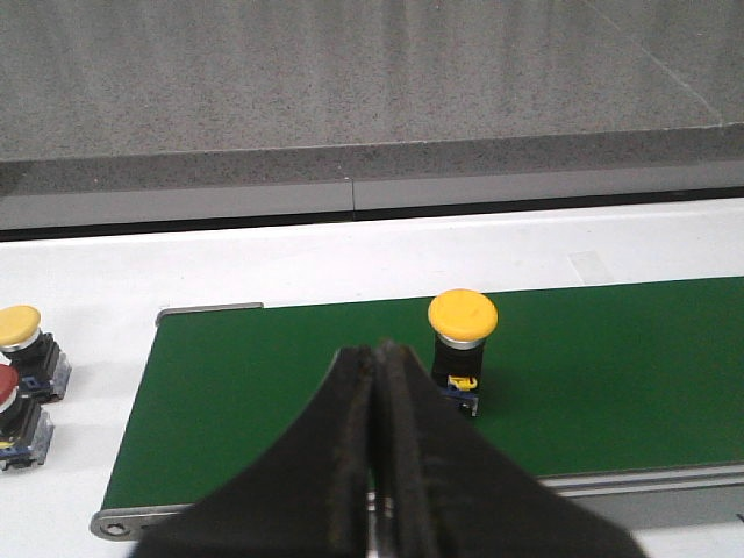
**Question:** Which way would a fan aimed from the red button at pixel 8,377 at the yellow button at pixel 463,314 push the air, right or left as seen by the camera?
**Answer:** Right

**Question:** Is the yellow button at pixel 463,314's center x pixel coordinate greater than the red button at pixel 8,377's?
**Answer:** Yes

